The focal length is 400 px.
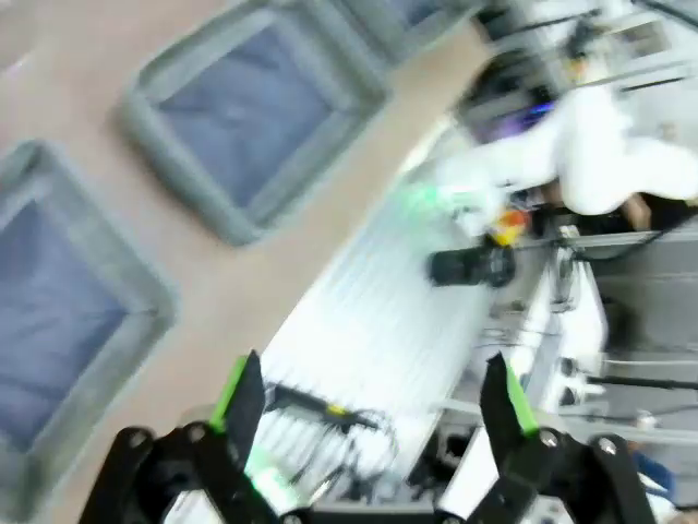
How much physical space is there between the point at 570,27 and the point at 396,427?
6.427 feet

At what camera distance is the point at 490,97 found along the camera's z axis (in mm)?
1820

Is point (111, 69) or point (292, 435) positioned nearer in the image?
point (111, 69)

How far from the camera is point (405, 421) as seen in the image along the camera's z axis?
31.48 inches

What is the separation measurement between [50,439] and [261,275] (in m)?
0.310

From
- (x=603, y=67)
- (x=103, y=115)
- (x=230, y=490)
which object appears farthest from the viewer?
(x=603, y=67)

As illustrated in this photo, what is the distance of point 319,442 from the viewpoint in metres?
0.649

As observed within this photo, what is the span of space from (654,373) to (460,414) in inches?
100.45

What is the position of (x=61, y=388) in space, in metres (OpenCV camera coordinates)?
(-0.296, 0.121, 0.309)

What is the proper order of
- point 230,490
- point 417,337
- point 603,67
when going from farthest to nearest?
point 603,67
point 417,337
point 230,490

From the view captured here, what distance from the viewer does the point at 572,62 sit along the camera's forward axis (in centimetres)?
148.3

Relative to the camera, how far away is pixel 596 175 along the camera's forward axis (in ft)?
1.874

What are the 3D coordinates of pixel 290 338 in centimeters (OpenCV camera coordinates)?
(-10.7, 11.8, 64.7)

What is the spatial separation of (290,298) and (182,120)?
0.249 metres

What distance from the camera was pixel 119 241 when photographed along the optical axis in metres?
0.309

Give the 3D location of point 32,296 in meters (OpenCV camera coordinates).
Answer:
(-0.317, 0.028, 0.296)

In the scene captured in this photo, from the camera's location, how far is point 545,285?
101.1cm

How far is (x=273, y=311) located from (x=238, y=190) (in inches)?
5.90

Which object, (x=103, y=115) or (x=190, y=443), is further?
(x=103, y=115)

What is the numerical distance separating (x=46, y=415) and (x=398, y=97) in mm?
654

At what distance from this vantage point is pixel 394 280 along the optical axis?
2.611ft

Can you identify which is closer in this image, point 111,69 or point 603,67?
point 111,69

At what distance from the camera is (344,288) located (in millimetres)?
718
